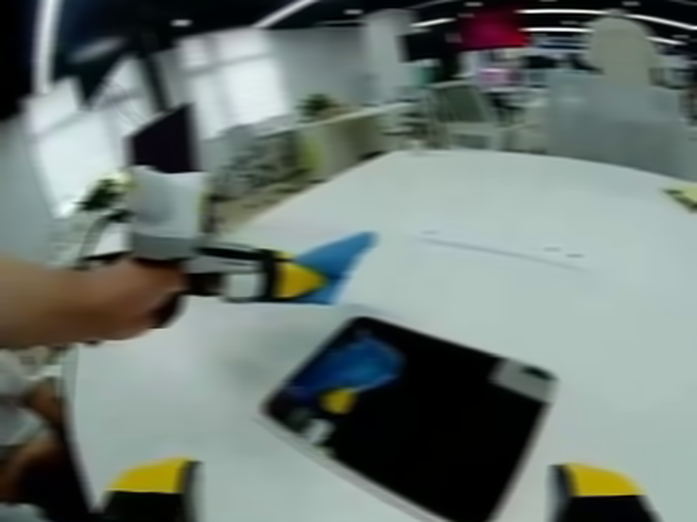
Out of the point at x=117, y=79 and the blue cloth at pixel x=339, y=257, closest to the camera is the blue cloth at pixel x=339, y=257.
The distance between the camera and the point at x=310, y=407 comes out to twenty-nine centimetres.
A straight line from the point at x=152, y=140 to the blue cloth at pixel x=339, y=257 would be eighty centimetres long.
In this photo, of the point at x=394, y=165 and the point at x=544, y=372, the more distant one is the point at x=394, y=165.
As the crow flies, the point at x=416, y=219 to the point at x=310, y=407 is forty-two centimetres.
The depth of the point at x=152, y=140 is eighty-three centimetres.
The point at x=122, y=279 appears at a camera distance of twenty-five centimetres.
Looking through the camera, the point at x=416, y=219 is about sixty-two centimetres away.
